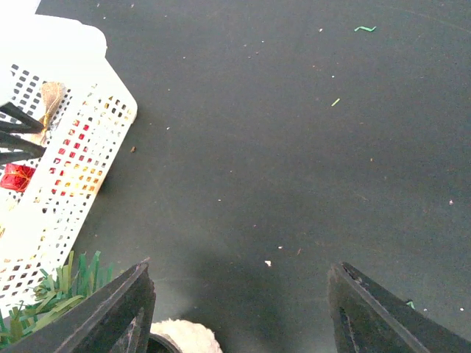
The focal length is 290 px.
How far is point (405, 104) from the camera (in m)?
0.25
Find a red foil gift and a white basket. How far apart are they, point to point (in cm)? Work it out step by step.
Red foil gift: pixel (17, 176), depth ≈ 38.2 cm
White basket: pixel (64, 51), depth ≈ 33.7 cm
Gap in the image plane ≈ 17.3 cm
Depth gap = 38.2 − 33.7 = 4.5 cm
Straight-line distance = √(gap in the image plane² + depth gap²) = √(17.3² + 4.5²) = 17.9 cm
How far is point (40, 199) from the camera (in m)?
0.27
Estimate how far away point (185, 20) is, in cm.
38.3
